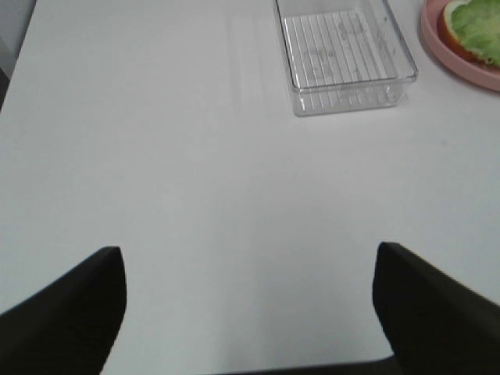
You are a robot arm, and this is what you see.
- What is the current distance between the fingertips and the plate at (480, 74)?
A. 17 in
B. 35 in
- A
